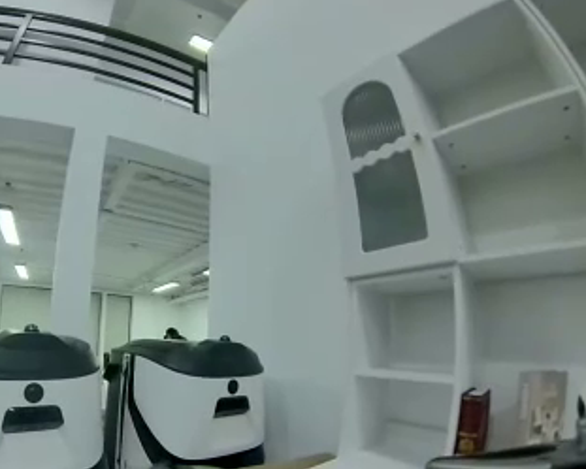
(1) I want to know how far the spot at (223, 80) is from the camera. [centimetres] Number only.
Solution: 241.9
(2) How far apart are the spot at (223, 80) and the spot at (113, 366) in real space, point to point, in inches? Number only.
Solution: 94.3
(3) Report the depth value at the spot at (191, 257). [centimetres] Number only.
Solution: 459.6
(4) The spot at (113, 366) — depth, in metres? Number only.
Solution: 0.973
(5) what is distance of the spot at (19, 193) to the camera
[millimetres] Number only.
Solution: 2195
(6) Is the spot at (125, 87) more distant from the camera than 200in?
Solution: No.
